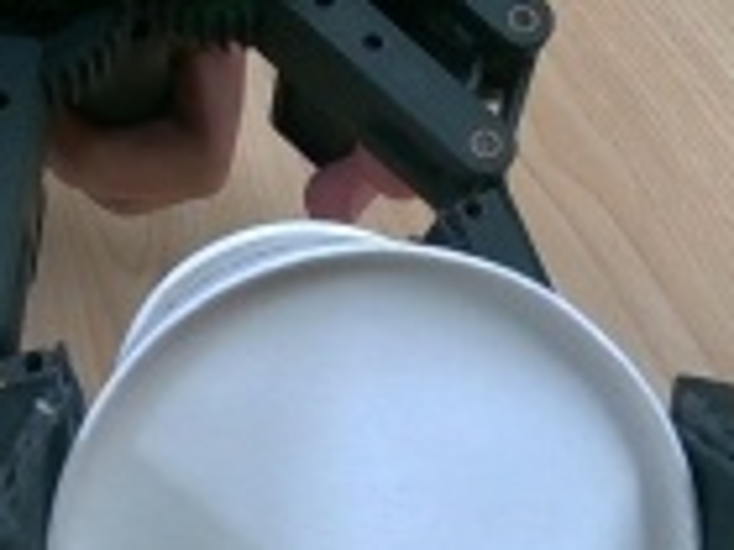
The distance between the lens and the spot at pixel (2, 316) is 0.156 metres.
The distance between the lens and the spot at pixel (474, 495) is 0.085 metres.
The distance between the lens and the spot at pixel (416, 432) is 0.085 metres.
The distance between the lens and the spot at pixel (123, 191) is 0.229 metres.
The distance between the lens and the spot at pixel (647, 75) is 0.357 metres.
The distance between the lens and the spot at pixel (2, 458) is 0.081 metres.
